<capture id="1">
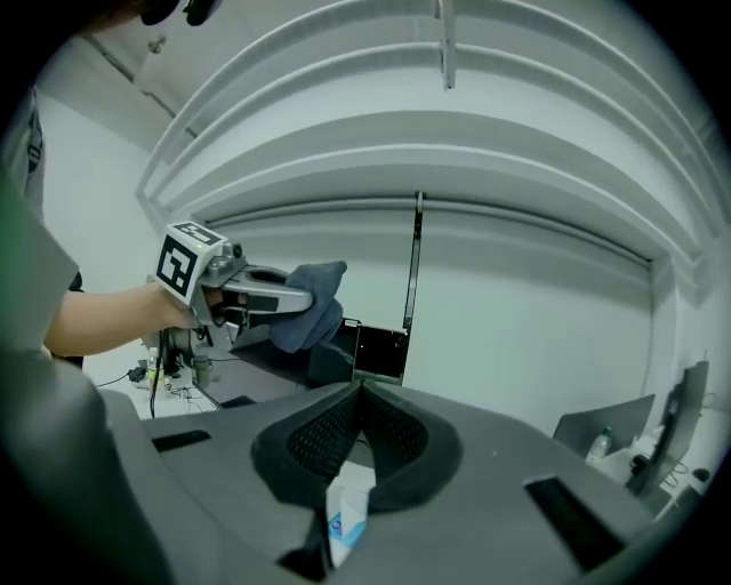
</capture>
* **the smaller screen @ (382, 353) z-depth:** 70.0cm.
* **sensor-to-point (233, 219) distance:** 105.1cm.
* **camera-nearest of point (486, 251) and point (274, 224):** Point (486, 251).
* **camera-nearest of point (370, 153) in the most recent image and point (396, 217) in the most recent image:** Point (370, 153) in the most recent image.
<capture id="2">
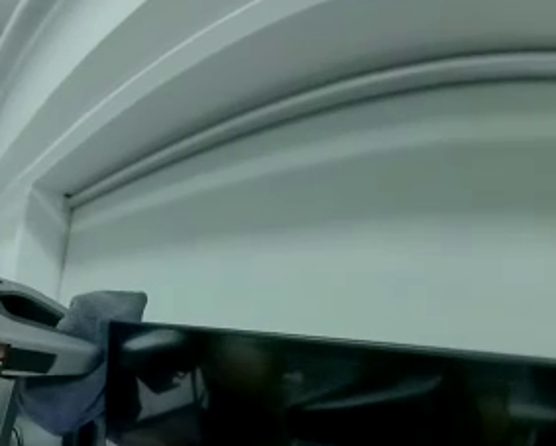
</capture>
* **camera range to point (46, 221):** 104.3cm.
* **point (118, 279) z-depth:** 85.6cm.
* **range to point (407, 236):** 56.2cm.
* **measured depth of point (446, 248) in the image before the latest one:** 68.2cm.
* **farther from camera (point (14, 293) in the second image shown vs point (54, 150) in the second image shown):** Point (54, 150) in the second image shown.
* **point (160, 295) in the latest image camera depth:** 75.4cm.
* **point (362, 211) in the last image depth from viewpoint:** 61.4cm.
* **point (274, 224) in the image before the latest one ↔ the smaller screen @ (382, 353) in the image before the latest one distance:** 96.5cm.
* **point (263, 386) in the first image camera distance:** 68.9cm.
